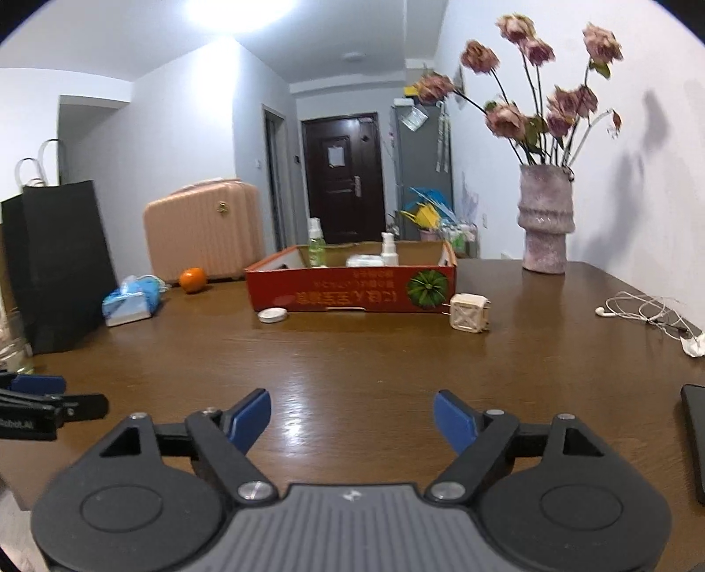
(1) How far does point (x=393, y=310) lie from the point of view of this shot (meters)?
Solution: From the viewpoint of this photo, point (x=393, y=310) is 0.48 m away.
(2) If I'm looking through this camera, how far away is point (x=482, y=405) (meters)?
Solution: Looking through the camera, point (x=482, y=405) is about 0.27 m away.
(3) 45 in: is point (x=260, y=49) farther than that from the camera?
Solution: yes
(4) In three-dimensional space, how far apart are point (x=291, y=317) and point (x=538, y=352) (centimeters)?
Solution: The distance from point (x=291, y=317) to point (x=538, y=352) is 35 cm.
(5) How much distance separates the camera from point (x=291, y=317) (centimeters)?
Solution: The z-distance from the camera to point (x=291, y=317) is 50 cm.
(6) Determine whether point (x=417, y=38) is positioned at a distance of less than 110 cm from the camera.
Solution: no
